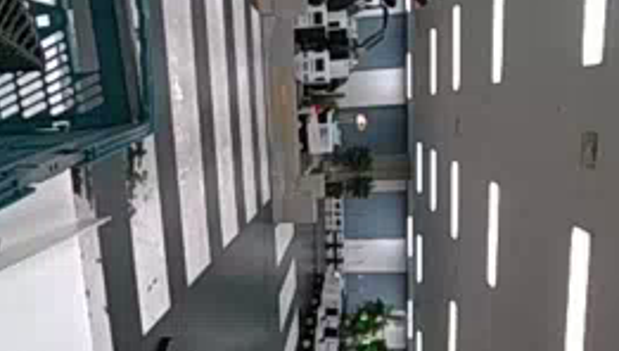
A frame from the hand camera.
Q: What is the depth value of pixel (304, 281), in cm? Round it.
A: Approximately 1012 centimeters
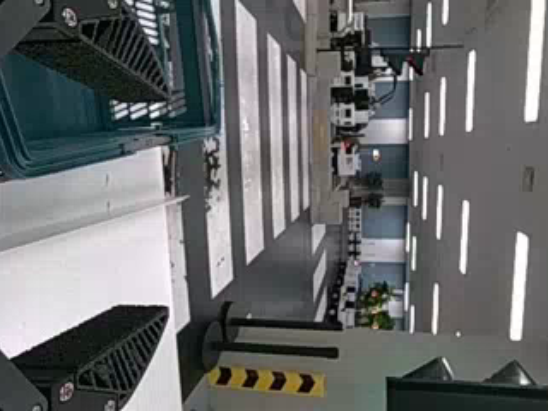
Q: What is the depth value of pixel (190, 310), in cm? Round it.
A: Approximately 235 centimeters
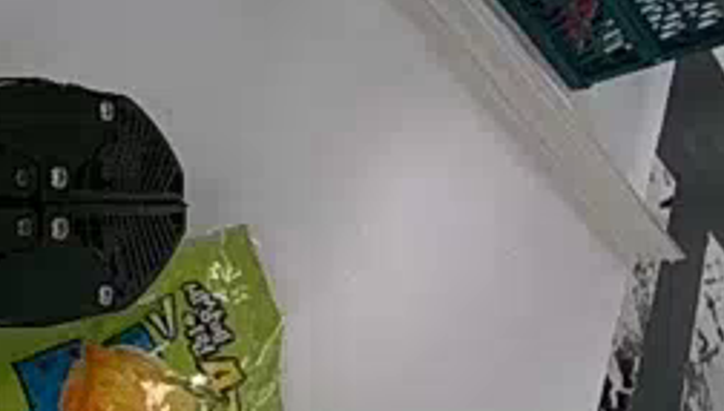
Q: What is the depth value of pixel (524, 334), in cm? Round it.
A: Approximately 41 centimeters
